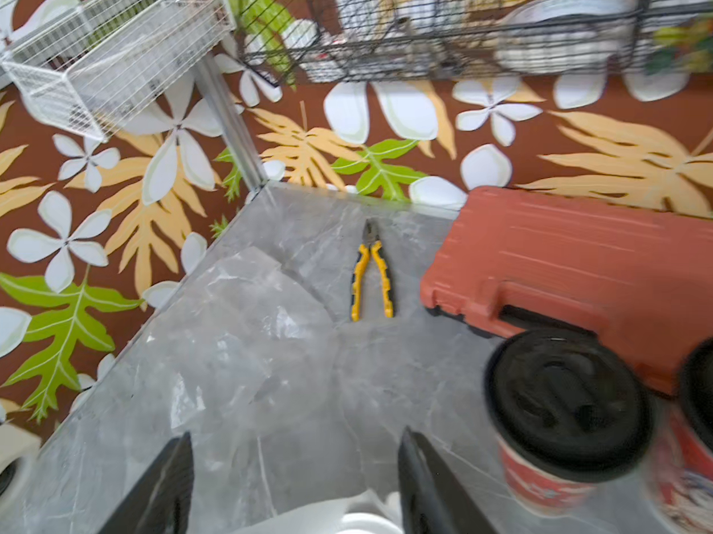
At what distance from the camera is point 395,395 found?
475mm

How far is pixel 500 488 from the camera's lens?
15.97 inches

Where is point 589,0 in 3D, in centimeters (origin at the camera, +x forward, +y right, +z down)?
(33.9, 18.5, -20.4)

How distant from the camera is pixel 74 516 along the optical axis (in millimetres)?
455

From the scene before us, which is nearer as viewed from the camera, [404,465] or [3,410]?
[404,465]

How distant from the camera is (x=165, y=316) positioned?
1.904 ft

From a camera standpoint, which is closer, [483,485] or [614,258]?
[483,485]

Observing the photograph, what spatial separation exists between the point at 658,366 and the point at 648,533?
0.408 feet

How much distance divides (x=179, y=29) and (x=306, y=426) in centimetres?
49.6

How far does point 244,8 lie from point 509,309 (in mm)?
536

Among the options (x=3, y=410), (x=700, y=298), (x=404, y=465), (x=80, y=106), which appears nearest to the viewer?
(x=404, y=465)

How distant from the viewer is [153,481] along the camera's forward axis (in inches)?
3.03

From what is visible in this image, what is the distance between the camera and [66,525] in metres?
0.45

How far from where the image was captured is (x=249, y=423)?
48.2cm

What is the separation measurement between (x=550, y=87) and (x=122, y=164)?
611mm

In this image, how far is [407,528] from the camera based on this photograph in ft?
0.31

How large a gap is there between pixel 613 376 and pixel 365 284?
1.139ft

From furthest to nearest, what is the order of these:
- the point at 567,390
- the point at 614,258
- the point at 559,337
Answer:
1. the point at 614,258
2. the point at 559,337
3. the point at 567,390

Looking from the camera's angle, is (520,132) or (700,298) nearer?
(700,298)

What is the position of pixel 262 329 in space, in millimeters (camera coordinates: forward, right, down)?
(542, -138, 83)

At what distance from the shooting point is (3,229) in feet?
1.46

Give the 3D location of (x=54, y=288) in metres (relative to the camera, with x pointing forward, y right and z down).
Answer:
(0.524, -0.469, 0.033)

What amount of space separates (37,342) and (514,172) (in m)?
0.74
